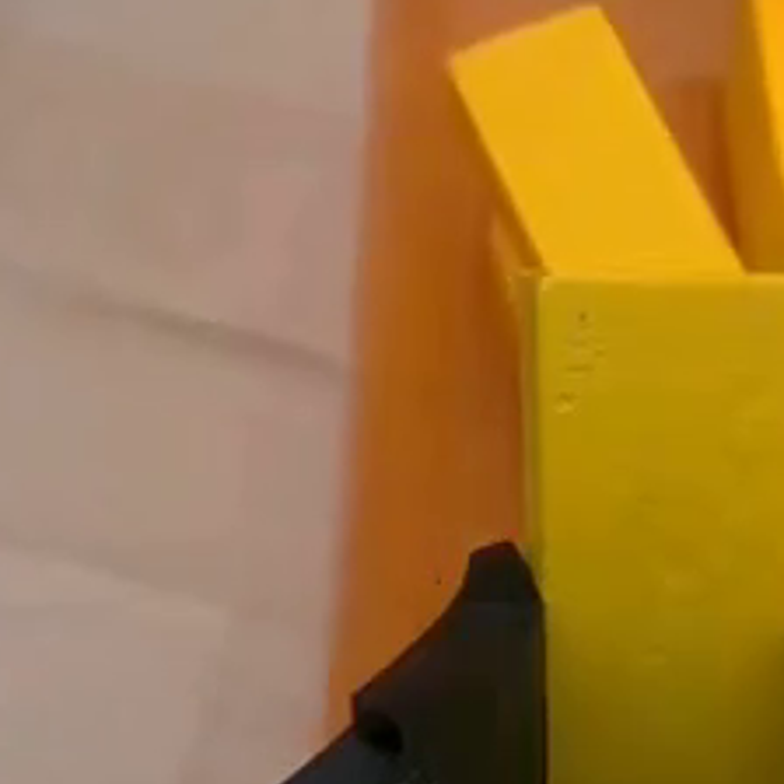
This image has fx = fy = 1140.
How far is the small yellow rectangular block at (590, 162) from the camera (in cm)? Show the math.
Real span ≈ 2.5 cm
Endpoints: (502, 192), (668, 136)
Span in pixels = √((668 - 502)² + (192 - 136)²) = 175 px
Depth = focal length × real span / span in pixels = 1140 × 2.5 / 175 = 16.3 cm
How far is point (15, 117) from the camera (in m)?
0.212
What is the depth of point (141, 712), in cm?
18.0
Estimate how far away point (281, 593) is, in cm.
18.6
